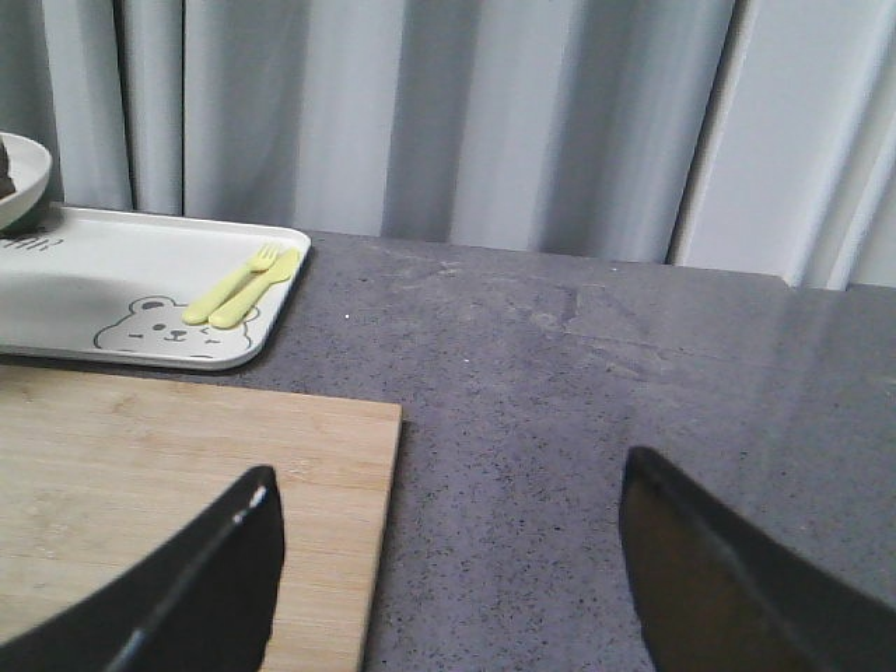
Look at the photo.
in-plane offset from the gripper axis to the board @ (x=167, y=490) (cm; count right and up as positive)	[-15, -15]
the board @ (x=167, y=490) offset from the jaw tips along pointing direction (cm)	22
